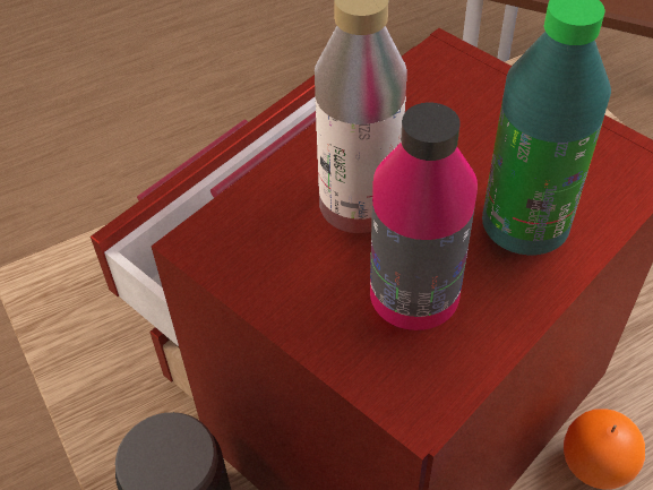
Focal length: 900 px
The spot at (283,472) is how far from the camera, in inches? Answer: around 28.0 inches
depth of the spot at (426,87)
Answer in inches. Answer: around 27.6 inches
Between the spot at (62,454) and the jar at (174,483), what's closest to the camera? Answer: the jar at (174,483)
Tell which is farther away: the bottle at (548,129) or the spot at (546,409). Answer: the spot at (546,409)
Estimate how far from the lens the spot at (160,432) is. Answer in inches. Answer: around 28.1 inches
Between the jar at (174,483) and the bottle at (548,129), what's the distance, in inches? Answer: around 15.4 inches
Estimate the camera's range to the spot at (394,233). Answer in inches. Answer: around 19.5 inches
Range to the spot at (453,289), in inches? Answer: around 21.2 inches
